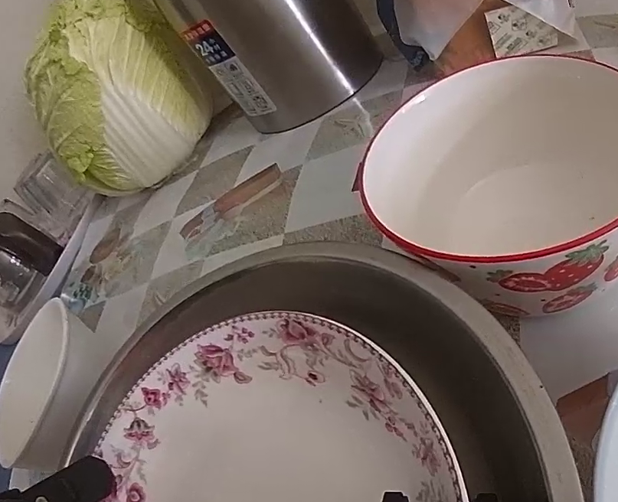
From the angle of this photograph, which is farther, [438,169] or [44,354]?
[44,354]

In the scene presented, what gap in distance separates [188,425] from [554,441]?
15.1cm

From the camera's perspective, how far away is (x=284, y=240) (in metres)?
0.278

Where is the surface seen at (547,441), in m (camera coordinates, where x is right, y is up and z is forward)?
(0.053, -0.041, 0.088)

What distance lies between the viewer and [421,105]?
19.0 cm

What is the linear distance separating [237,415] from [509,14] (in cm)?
26.8

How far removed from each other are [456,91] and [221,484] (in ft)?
0.626

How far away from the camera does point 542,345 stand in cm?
15.7

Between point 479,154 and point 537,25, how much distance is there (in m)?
0.129

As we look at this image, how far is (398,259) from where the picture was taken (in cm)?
14.9

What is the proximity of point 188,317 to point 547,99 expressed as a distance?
17.8 cm

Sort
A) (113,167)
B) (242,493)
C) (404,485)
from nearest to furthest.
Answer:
(404,485), (242,493), (113,167)

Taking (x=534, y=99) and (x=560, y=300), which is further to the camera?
(x=534, y=99)

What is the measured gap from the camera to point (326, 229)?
263 mm

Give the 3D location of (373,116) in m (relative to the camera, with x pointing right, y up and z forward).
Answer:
(0.039, 0.093, 0.312)

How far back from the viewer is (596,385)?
0.448 ft

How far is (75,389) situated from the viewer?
24.9 centimetres

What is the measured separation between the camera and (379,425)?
5.45 inches

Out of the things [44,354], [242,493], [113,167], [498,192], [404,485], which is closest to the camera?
[404,485]

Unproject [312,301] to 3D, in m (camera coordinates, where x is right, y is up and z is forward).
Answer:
(0.001, -0.018, 0.171)

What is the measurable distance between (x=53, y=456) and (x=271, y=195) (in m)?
0.217

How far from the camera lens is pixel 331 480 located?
147 mm
